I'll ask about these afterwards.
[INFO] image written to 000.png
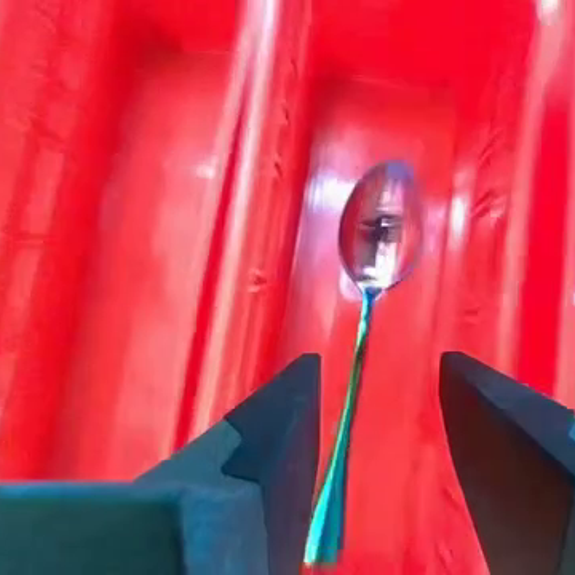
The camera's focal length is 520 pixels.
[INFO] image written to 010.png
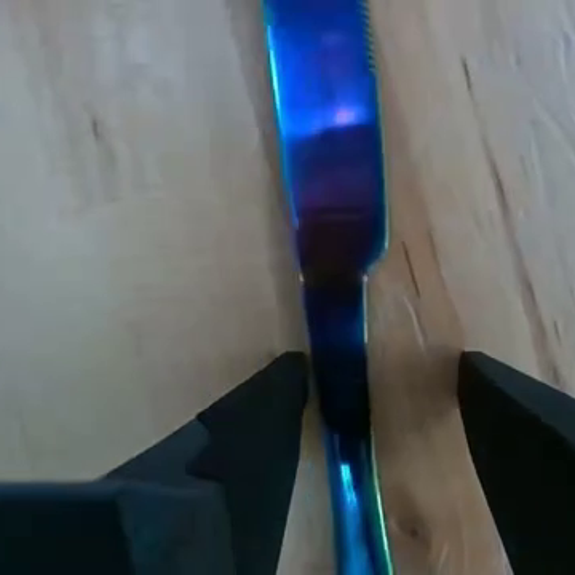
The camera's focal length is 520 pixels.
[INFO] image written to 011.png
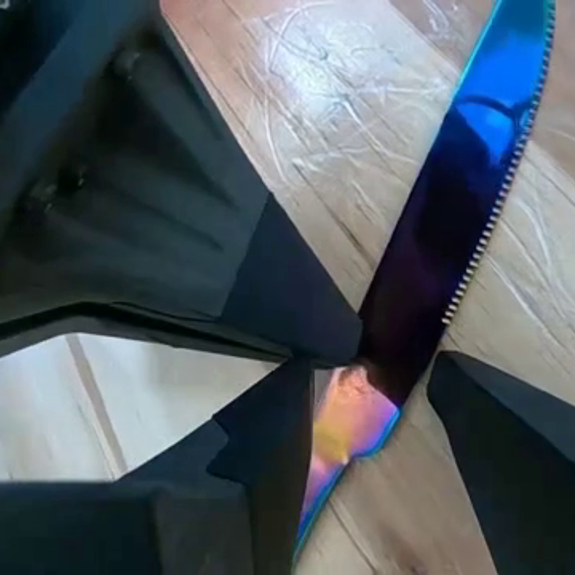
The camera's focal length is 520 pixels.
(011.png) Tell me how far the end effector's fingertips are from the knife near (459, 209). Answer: About 3.8 cm
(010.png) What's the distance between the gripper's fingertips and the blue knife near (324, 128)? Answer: About 5.2 cm
